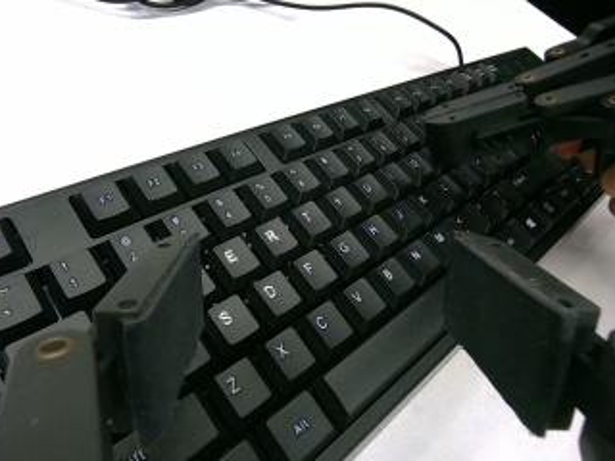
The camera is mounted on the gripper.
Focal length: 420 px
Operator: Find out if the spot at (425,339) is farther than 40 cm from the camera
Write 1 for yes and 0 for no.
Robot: 0
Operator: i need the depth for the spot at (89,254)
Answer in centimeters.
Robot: 13.1 cm
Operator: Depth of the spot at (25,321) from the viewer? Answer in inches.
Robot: 4.5 in
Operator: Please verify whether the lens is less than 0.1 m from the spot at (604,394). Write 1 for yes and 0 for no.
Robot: 1
